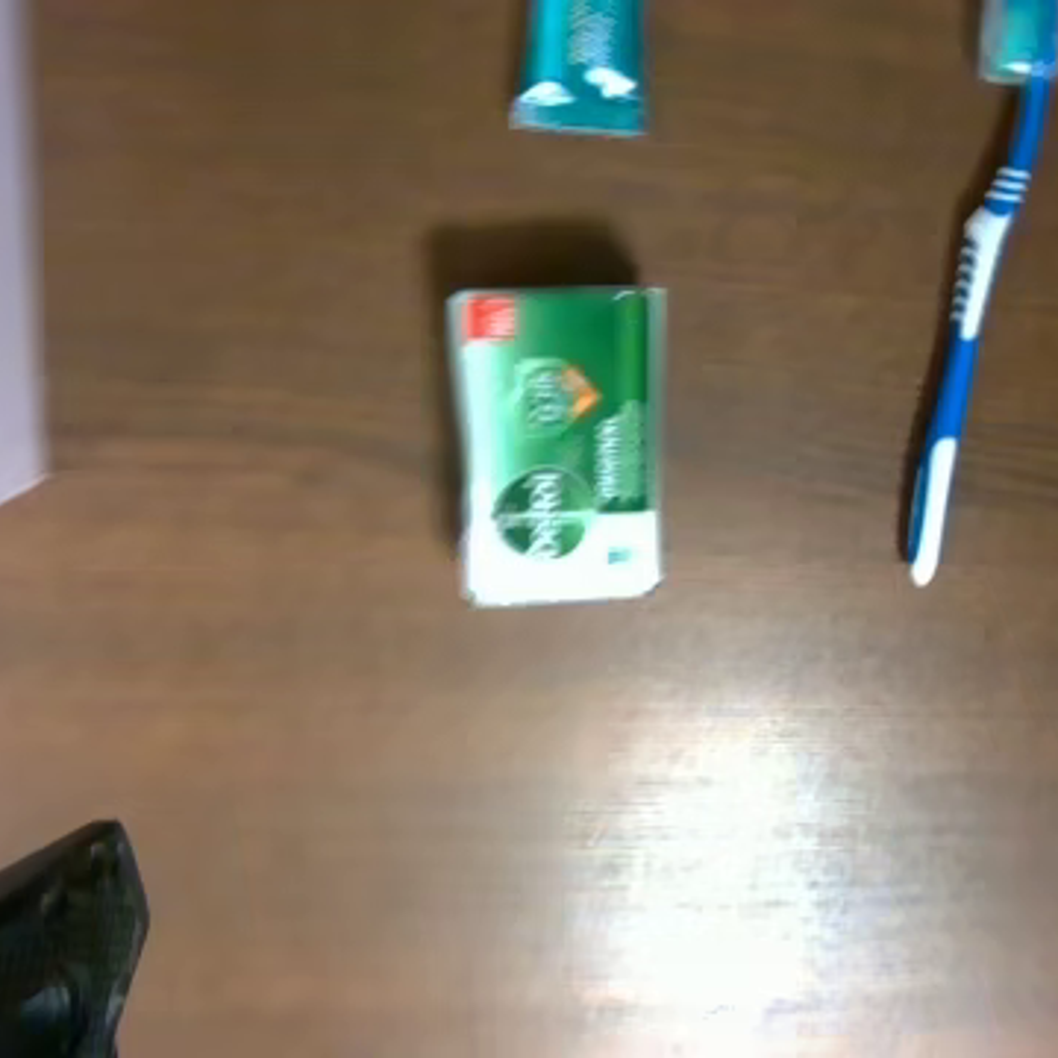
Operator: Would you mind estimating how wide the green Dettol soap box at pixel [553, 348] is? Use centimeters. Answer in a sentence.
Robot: To fit around the green Dettol soap box at pixel [553, 348], the fingers should spread 5.3 centimeters.
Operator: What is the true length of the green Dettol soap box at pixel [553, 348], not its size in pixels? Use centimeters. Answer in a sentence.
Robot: The estimated length of the green Dettol soap box at pixel [553, 348] is 8.7 centimeters.
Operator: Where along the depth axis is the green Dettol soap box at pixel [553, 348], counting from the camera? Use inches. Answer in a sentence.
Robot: The green Dettol soap box at pixel [553, 348] lies at roughly 10.1 inches from the camera.
